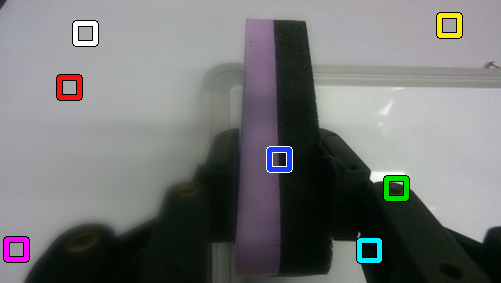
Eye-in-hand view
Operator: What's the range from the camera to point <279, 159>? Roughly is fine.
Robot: 3 in.
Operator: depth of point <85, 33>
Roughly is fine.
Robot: 8 in.
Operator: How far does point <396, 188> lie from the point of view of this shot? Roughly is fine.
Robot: 3 in.
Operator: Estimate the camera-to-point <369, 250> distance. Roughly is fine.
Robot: 3 in.
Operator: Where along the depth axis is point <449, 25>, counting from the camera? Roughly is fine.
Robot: 9 in.
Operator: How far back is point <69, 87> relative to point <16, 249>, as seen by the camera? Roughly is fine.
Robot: 2 in.
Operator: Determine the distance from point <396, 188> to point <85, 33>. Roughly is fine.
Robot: 9 in.
